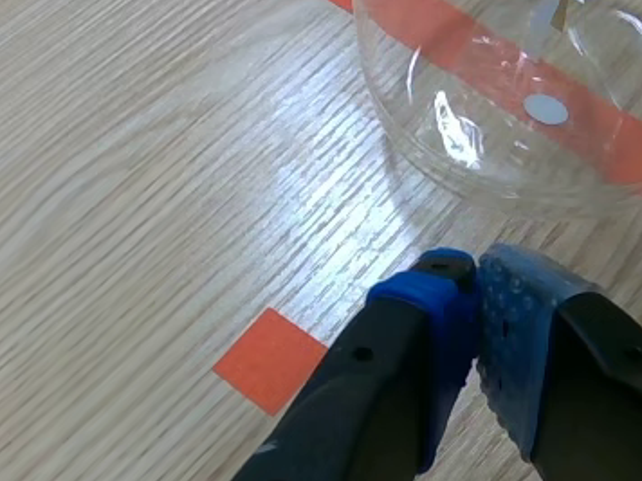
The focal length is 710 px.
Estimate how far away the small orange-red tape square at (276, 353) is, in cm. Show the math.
True span ≈ 2.0 cm
Edges: (244, 395), (297, 327)
Span in the image = sqrt((297 - 244)^2 + (395 - 327)^2) = 86 px
Depth = focal length * true span / span in the image = 710 * 2.0 / 86 = 16.5 cm
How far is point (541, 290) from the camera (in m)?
0.105
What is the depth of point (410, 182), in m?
0.186
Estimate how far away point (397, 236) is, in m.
0.178
